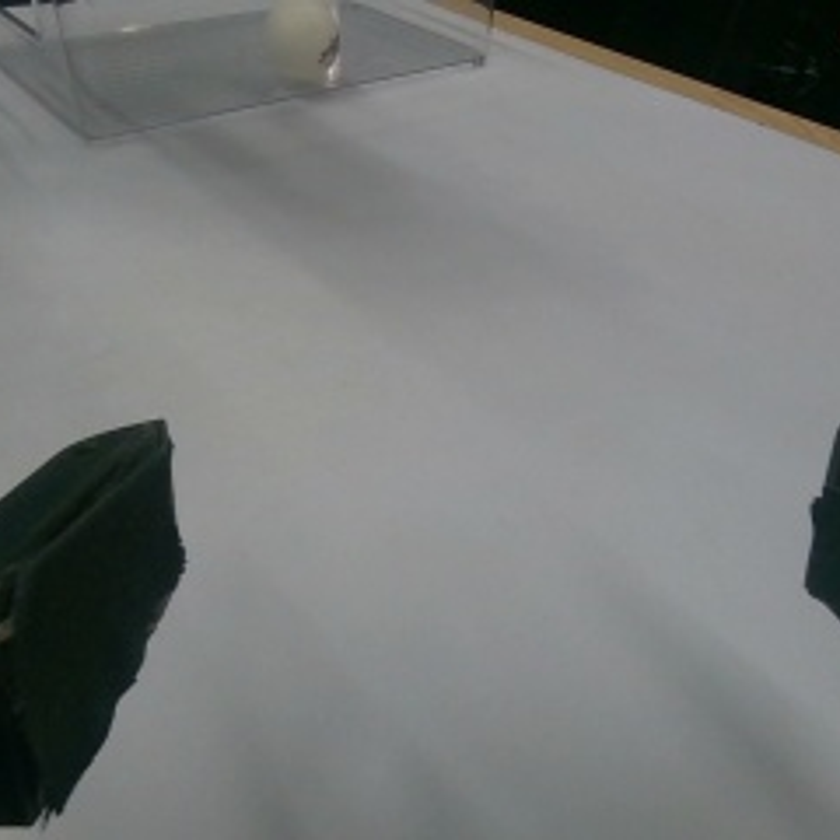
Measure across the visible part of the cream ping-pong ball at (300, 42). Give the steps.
Actual span ≈ 3.6 cm
Edge pixels: (267, 42), (337, 42)
Span in pixels = 337 - 267 = 70 px
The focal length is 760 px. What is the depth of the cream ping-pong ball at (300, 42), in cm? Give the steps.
Distance = focal length × actual span / span in pixels = 760 × 3.6 / 70 = 39.1 cm
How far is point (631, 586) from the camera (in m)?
0.176
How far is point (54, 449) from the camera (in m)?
0.197
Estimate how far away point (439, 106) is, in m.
0.400
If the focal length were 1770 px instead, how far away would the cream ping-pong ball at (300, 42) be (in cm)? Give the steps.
Distance = focal length × actual span / span in pixels = 1770 × 3.6 / 70 = 91.0 cm
